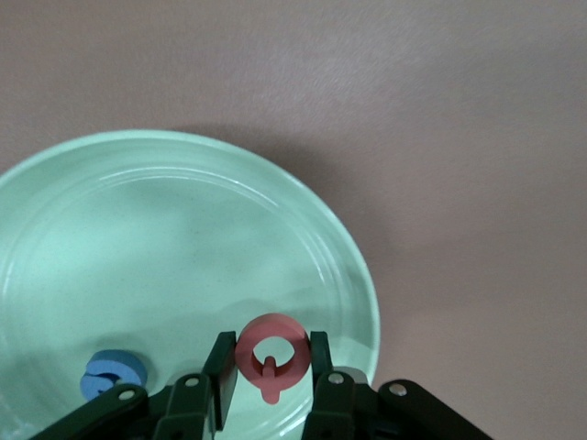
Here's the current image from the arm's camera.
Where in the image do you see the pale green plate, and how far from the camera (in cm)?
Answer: (109, 238), 16.9 centimeters
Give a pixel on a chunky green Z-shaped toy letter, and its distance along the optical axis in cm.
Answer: I can't spot any chunky green Z-shaped toy letter.
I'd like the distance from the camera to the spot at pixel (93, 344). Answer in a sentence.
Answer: Measured from the camera, the spot at pixel (93, 344) is 18.2 centimeters away.
